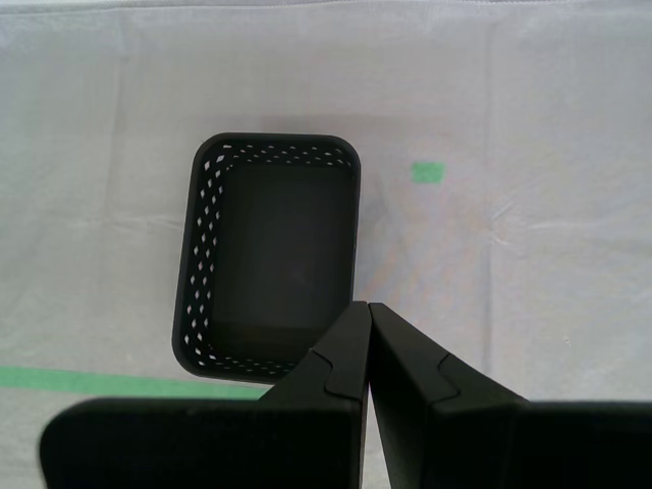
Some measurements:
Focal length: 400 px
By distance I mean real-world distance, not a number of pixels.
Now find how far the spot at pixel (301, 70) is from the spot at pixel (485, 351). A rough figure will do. 31 centimetres
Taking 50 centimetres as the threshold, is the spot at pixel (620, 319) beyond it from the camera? no
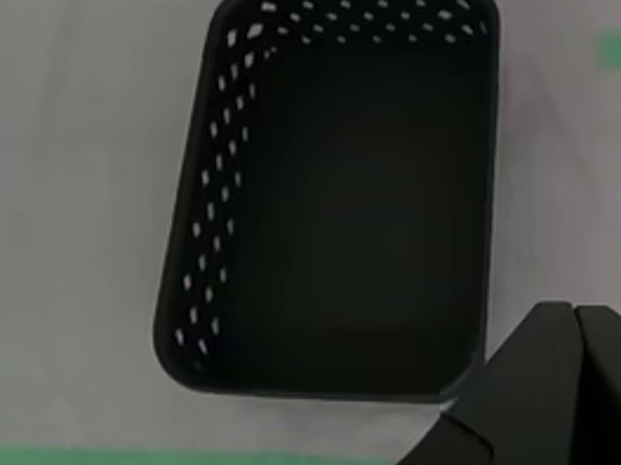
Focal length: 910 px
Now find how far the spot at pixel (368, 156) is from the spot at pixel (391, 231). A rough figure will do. 4 centimetres
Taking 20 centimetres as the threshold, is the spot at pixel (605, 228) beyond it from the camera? yes
